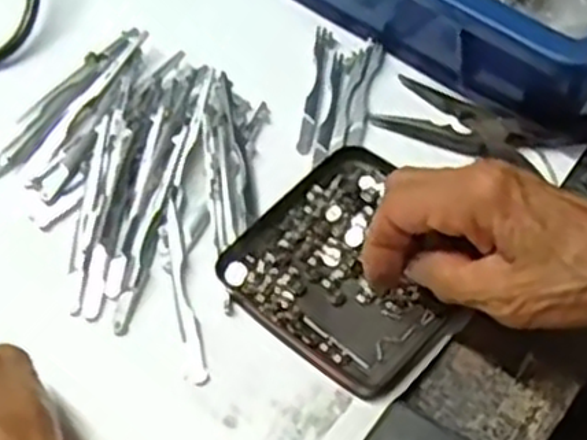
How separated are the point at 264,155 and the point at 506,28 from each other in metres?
0.136

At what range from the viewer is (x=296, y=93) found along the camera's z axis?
1.506 feet

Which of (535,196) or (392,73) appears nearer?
(535,196)

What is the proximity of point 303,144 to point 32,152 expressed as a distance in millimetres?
135

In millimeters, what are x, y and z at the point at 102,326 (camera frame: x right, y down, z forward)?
(-84, 48, 397)

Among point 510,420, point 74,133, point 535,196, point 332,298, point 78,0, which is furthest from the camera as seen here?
point 78,0

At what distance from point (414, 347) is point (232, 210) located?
11.1cm

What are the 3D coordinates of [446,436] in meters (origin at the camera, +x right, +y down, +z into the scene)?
(0.060, 0.085, 0.339)

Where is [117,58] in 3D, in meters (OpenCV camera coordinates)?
(-0.092, -0.085, 0.482)

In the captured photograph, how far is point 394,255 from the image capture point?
356 mm

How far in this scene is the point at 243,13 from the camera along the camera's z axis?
1.655 feet

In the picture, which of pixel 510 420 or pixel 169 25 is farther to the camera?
pixel 169 25

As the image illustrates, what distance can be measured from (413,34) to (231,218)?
0.473 feet

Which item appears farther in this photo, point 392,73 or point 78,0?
point 78,0

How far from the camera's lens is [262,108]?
0.457 m

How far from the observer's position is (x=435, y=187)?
331mm

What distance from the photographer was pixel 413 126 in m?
0.435

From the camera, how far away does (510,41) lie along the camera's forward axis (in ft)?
1.238

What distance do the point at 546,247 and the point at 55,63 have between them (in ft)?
0.981

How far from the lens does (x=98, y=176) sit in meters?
0.434

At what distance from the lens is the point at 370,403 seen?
1.168 feet

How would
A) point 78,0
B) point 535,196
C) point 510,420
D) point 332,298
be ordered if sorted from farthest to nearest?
1. point 78,0
2. point 332,298
3. point 510,420
4. point 535,196

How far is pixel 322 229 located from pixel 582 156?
0.132 m
